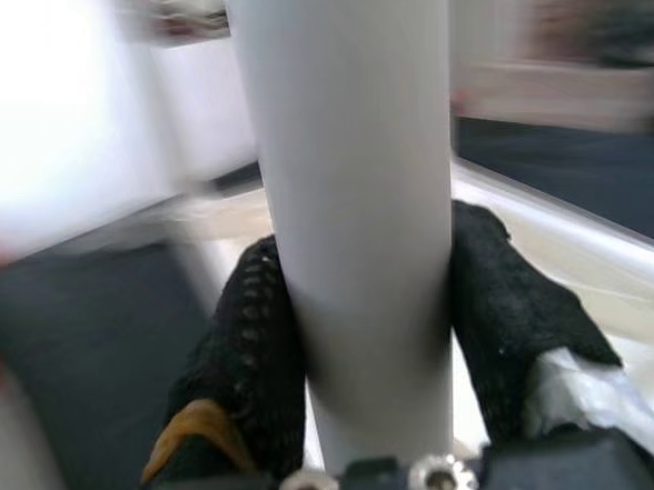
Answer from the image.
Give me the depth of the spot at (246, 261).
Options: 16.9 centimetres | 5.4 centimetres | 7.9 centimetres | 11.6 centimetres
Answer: 7.9 centimetres
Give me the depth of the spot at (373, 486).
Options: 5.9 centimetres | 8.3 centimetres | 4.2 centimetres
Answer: 5.9 centimetres
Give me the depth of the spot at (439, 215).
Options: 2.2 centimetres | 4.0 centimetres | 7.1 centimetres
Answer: 7.1 centimetres
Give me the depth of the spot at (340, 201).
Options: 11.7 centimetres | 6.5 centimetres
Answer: 6.5 centimetres
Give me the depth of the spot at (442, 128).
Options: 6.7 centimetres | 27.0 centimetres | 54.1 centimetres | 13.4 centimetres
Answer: 6.7 centimetres
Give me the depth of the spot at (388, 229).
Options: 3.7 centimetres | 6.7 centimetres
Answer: 6.7 centimetres
